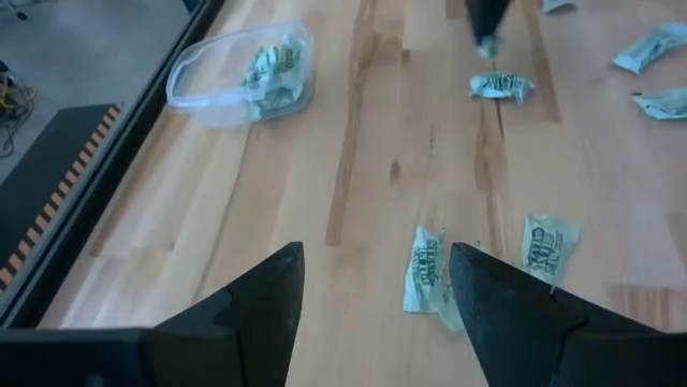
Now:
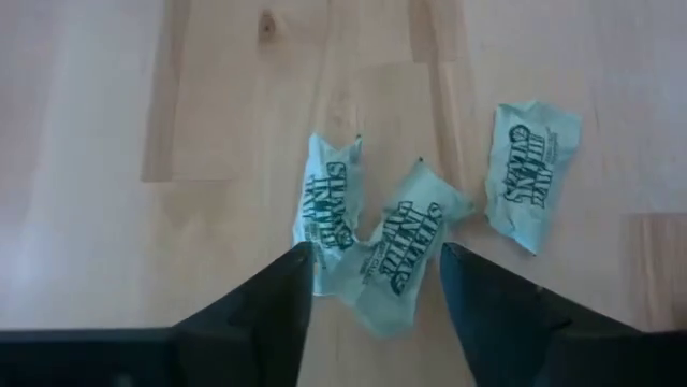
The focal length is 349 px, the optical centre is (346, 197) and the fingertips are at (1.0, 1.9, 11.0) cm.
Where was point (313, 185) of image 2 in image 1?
[419, 251]
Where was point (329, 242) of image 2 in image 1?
[425, 282]
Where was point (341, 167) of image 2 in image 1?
[434, 243]
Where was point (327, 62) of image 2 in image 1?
[428, 188]
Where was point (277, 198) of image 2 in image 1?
[398, 259]
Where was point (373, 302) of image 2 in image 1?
[450, 316]
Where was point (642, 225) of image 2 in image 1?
[623, 291]
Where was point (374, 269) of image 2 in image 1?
[449, 296]
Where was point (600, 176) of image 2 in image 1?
[593, 260]
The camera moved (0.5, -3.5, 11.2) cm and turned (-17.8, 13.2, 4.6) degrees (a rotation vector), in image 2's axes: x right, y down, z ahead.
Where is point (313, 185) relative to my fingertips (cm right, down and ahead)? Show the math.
Same point in image 1: (419, 251)
Lens distortion: small
Without the rotation = (419, 251) rotated by (17.8, -13.2, -4.6) degrees = (337, 139)
Shift in y = 139 - 185 = -46 px
Pixels from centre = 139 - 197 = -58 px
Depth = (focal length * move down - pixels from centre * move ahead) / shift = (349 * (-3.5) - (-58) * 11.2) / (-46) = (-1221.5 - (-649.6)) / (-46) = -571.9 / (-46) = 12.4 cm
Right of the camera = (x - centre x) * depth / focal length = (313 - 346) * 12.4 / 349 = -1.2 cm
Down from the camera = (y - centre y) * depth / focal length = (185 - 197) * 12.4 / 349 = -0.4 cm
Offset = (right, down, depth) - fingertips = (-1.2, -0.4, 12.4) - (1.0, 1.9, 11.0) = (-2.2, -2.3, 1.4) cm
Between the fingers? no
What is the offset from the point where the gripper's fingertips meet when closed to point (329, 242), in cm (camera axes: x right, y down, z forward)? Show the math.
Same point in image 1: (425, 282)
Lens distortion: small
Without the rotation = (425, 282) rotated by (17.8, -13.2, -4.6) degrees = (344, 168)
Shift in y = 168 - 242 = -74 px
Pixels from centre = 168 - 197 = -29 px
Depth = (focal length * move down - pixels from centre * move ahead) / shift = (349 * (-3.5) - (-29) * 11.2) / (-74) = (-1221.5 - (-324.8)) / (-74) = -896.7 / (-74) = 12.1 cm
Right of the camera = (x - centre x) * depth / focal length = (329 - 346) * 12.1 / 349 = -0.6 cm
Down from the camera = (y - centre y) * depth / focal length = (242 - 197) * 12.1 / 349 = 1.6 cm
Offset = (right, down, depth) - fingertips = (-0.6, 1.6, 12.1) - (1.0, 1.9, 11.0) = (-1.6, -0.3, 1.1) cm
Between the fingers? maybe
